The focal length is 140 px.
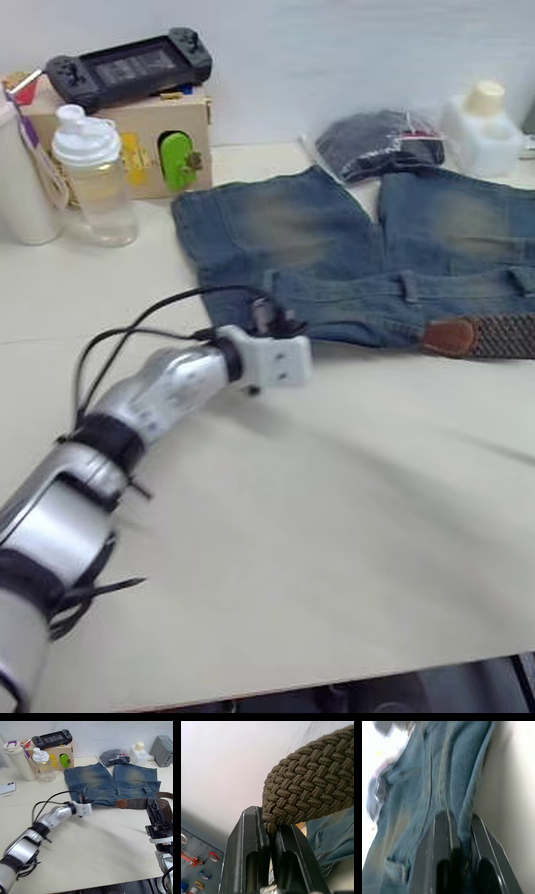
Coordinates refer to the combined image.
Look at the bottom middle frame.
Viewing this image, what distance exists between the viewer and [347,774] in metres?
0.07

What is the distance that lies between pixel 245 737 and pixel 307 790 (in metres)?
0.62

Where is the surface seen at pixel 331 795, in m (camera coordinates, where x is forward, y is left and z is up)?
(0.067, -0.029, 0.005)

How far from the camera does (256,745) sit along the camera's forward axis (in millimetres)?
604

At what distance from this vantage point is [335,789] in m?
0.07

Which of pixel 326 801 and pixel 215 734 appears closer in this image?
pixel 326 801

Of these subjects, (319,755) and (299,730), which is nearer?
(319,755)

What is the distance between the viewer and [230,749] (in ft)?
2.11

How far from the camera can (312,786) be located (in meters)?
0.07

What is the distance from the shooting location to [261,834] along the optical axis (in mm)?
65

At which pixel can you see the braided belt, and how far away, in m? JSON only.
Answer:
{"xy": [321, 786], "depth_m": 0.066}

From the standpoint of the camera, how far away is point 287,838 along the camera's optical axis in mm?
65

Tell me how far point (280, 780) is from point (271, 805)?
13 millimetres

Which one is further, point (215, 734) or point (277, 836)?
point (215, 734)

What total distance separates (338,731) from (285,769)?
30 millimetres

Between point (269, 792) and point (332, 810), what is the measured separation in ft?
0.10

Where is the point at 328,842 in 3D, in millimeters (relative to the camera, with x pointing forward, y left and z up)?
(380, -159, -93)

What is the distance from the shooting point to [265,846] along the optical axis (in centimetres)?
6.2
